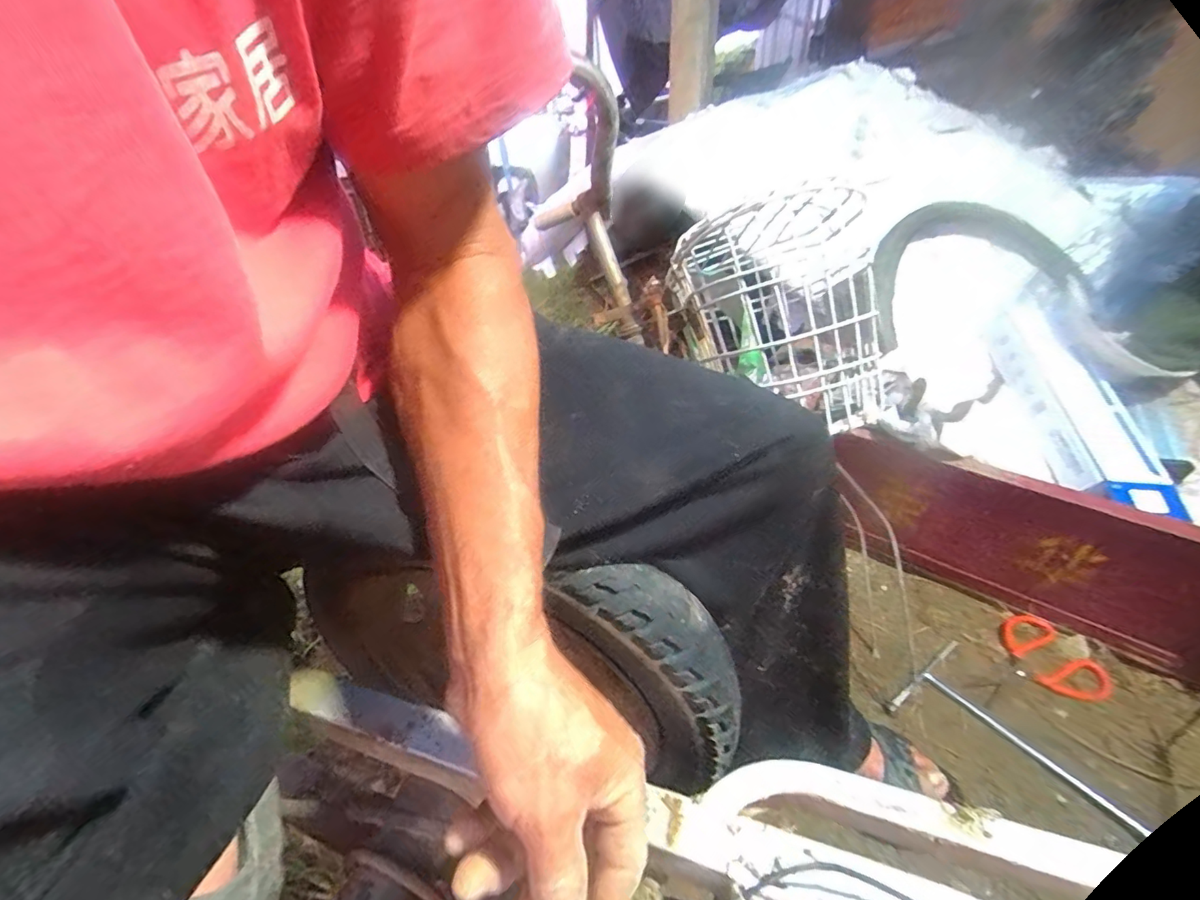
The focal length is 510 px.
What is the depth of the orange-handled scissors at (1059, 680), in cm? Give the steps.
Edge pixels: (1005, 617), (1105, 700)
Real span across the view ~ 19.6 cm
Apparent span = sqrt((1105 - 1005)**2 + (700 - 617)**2) = 130 px
Distance from the camera = focal length * real span / apparent span = 510 * 19.6 / 130 = 76.9 cm
